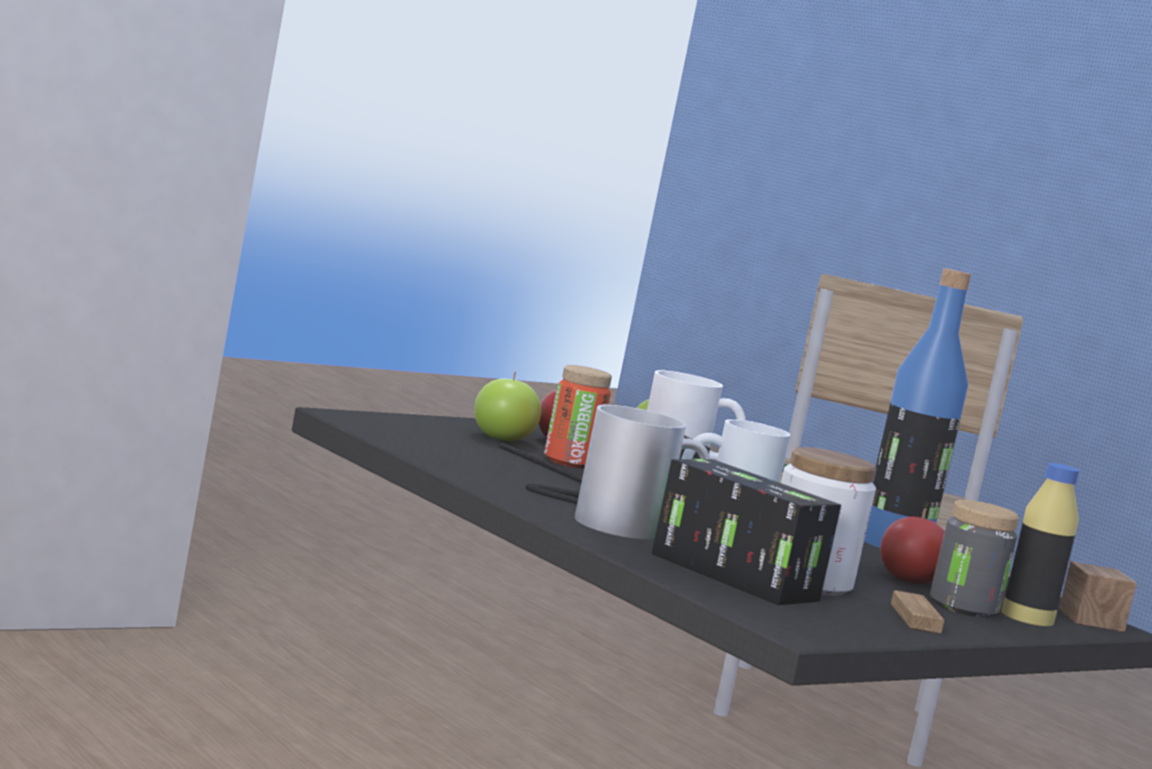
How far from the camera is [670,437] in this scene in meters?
1.914

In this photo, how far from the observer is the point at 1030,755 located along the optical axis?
4.006 metres

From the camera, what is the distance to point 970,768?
151.19 inches

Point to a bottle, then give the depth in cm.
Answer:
(922, 418), 208.7 cm

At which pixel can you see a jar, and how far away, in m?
(576, 413), 2.199 m

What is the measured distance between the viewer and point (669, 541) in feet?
6.075

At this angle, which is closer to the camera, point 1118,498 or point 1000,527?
point 1000,527

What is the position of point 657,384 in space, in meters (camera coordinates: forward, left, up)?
(2.292, -0.094, -0.001)

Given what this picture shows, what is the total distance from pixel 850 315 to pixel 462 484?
87.60 inches

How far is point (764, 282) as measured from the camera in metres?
6.846

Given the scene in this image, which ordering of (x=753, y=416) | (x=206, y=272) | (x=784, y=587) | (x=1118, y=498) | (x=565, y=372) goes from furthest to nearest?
1. (x=753, y=416)
2. (x=1118, y=498)
3. (x=206, y=272)
4. (x=565, y=372)
5. (x=784, y=587)

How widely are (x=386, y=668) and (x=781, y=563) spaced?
6.782 feet

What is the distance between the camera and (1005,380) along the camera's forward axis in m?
4.057

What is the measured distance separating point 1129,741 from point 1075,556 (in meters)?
1.399

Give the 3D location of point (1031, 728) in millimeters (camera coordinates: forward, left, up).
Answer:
(4212, -964, -726)

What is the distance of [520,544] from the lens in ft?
6.276

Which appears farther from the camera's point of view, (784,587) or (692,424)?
(692,424)

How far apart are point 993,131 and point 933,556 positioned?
4.276m

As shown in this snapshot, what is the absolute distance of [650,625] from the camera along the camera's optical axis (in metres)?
4.415
